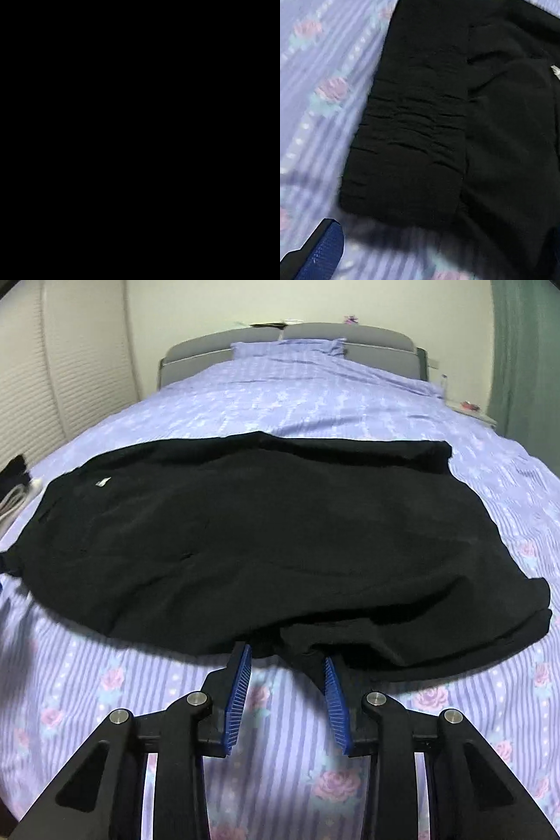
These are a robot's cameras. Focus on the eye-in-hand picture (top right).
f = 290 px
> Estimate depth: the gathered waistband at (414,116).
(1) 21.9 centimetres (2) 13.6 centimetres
(2)
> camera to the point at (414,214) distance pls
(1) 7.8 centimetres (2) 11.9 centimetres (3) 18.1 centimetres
(2)
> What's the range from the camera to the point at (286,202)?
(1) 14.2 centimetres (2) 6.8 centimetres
(1)
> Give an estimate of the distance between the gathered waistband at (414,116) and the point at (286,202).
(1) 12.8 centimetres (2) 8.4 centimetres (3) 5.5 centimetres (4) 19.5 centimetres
(2)
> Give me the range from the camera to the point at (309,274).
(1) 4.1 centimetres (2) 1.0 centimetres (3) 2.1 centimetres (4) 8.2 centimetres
(4)
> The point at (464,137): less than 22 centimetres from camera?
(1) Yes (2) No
(1)
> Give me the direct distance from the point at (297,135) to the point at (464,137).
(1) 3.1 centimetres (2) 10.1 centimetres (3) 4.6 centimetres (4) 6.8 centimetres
(2)
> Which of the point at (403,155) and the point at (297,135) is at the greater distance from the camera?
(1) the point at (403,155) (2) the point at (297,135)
(2)
